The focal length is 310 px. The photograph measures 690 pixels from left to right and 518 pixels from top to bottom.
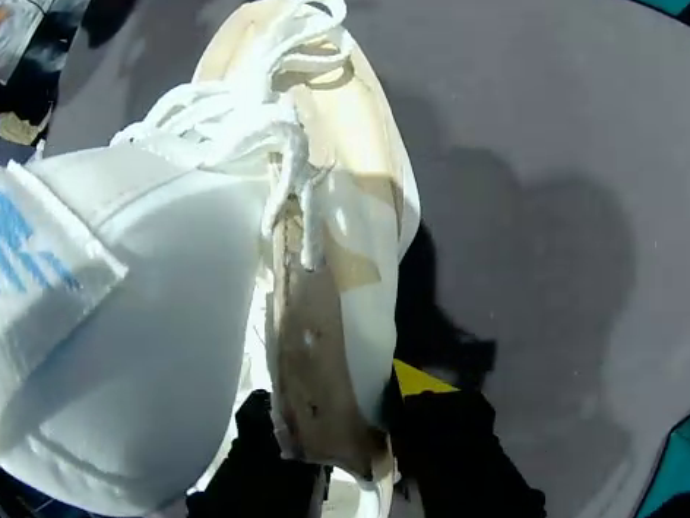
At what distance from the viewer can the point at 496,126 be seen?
0.146 metres

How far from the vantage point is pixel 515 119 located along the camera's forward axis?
0.144 m

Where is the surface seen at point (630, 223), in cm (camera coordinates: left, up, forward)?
(-17.7, 2.1, 13.0)

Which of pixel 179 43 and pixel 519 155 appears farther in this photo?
pixel 179 43

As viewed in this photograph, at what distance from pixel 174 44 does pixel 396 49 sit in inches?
7.26

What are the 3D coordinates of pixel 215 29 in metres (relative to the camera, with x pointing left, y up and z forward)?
(0.103, 0.174, 0.175)

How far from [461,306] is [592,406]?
4.91 inches

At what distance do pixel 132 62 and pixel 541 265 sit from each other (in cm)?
36.2

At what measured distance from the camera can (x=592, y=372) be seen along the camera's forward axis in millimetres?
138

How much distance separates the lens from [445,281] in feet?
0.508

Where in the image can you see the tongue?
(53, 294)

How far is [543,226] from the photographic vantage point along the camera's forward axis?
143mm

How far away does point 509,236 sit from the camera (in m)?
0.147

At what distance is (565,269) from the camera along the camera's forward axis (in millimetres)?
141

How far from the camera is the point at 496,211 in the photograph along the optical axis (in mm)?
148

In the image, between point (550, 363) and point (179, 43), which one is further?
point (179, 43)
